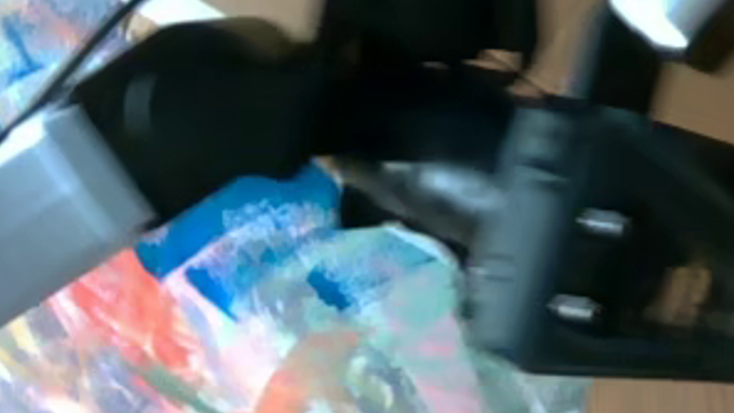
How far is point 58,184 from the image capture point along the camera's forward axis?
27.9 centimetres

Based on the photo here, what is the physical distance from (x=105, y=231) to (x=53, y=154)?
0.029 meters

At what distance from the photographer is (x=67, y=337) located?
1.190 m

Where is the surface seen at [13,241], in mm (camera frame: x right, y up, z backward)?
(-115, -11, -291)

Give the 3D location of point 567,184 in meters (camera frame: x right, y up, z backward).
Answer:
(0.043, 0.005, -0.169)

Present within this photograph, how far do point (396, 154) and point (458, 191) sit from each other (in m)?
0.033

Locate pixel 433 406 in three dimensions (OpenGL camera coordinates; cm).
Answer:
(8.9, -25.8, -104.0)

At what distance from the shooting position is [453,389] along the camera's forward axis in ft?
3.324

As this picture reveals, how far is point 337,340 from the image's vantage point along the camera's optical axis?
104.0 centimetres

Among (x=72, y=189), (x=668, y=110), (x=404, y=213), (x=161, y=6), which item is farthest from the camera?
(x=161, y=6)

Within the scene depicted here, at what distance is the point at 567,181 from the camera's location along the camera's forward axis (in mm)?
169

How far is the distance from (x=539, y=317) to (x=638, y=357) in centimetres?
2.3

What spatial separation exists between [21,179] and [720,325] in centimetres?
22.4

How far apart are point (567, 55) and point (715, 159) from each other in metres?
0.535

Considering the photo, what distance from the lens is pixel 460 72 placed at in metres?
0.265

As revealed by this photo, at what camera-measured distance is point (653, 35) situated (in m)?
0.199

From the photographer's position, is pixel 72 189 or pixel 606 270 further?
pixel 72 189

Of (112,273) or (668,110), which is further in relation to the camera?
(112,273)

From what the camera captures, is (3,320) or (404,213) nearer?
(404,213)

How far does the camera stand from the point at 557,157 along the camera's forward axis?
0.171 metres

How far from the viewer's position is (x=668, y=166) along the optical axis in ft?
0.542

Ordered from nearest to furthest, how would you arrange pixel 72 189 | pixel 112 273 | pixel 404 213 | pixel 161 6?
pixel 404 213 < pixel 72 189 < pixel 161 6 < pixel 112 273

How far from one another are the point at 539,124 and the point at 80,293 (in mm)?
1055
